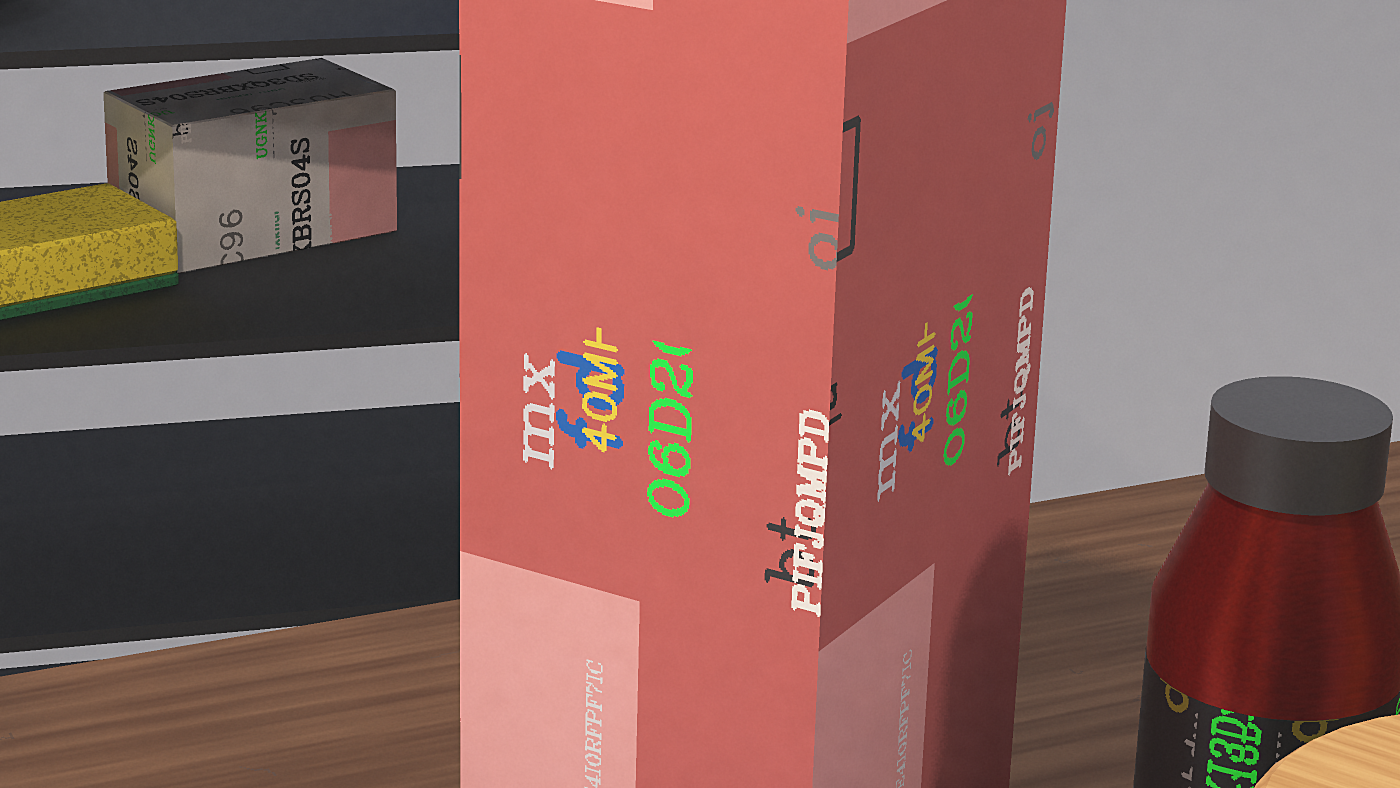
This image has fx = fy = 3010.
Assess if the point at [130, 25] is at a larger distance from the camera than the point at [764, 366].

Yes.

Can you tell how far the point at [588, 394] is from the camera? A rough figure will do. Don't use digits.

Forty-eight centimetres.

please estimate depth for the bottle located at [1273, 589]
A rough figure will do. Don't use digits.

Fifty centimetres.

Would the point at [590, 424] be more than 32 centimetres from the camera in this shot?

Yes.

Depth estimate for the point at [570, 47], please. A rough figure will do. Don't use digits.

Forty-seven centimetres.

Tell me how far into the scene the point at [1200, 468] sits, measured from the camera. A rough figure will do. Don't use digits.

Two hundred seventy-one centimetres.

